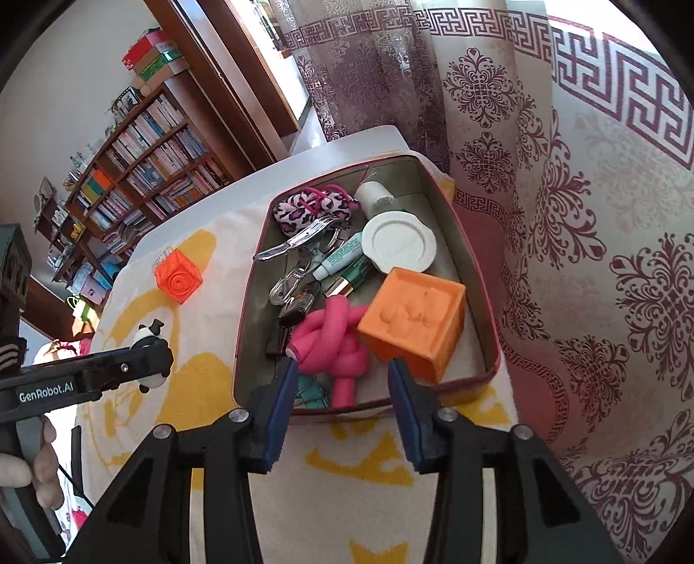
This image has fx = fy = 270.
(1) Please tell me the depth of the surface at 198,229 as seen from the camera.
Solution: 18.3 inches
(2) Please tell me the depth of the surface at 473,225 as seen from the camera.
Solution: 21.8 inches
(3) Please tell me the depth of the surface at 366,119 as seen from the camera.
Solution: 17.5 inches
